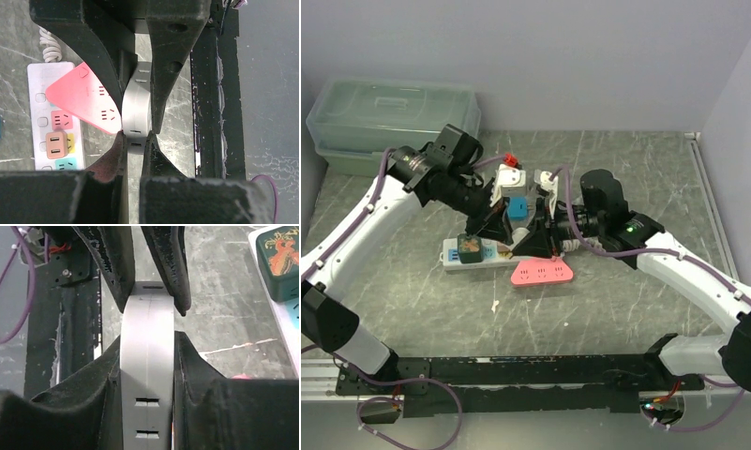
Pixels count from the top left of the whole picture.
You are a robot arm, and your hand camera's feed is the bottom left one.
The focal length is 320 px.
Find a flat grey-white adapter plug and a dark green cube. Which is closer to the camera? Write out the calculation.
Flat grey-white adapter plug: pixel (147, 366), depth ~ 9.6 cm
Dark green cube: pixel (292, 259), depth ~ 29.4 cm
Depths: 9.6 < 29.4
Closer to the camera: flat grey-white adapter plug
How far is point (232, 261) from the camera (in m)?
0.413
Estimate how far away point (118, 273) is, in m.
0.107
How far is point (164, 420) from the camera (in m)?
0.101
